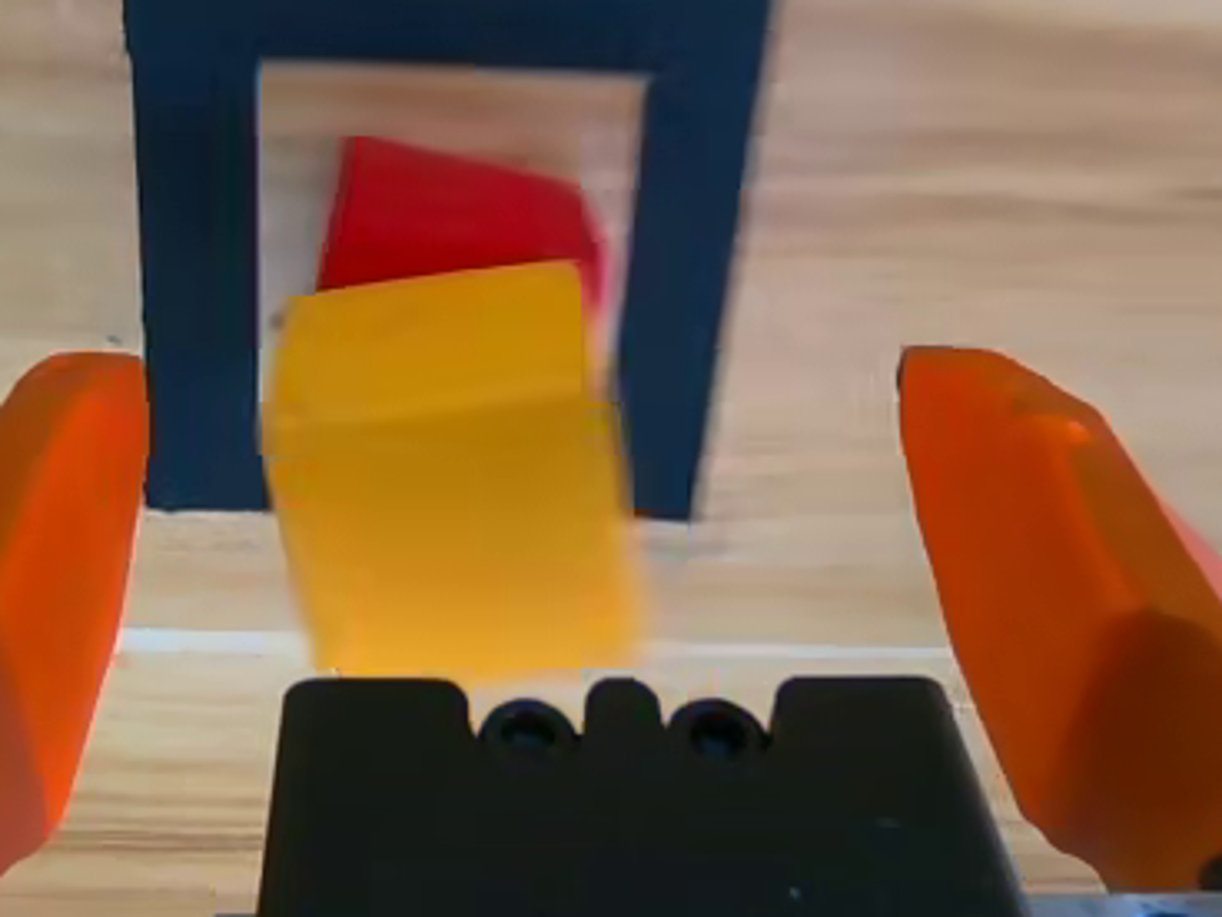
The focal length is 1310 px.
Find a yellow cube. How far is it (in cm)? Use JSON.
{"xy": [443, 446], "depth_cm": 14.5}
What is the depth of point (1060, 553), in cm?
11.1
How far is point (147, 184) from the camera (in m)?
0.215
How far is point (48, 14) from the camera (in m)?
0.203
